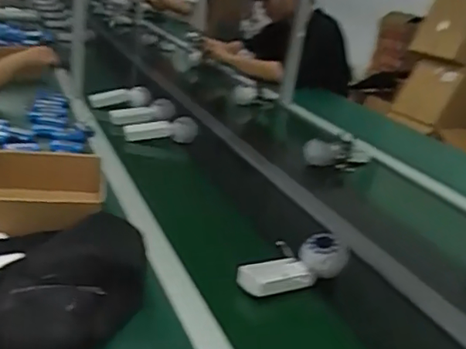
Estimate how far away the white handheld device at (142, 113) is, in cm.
153.6
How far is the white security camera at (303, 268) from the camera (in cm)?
78.2
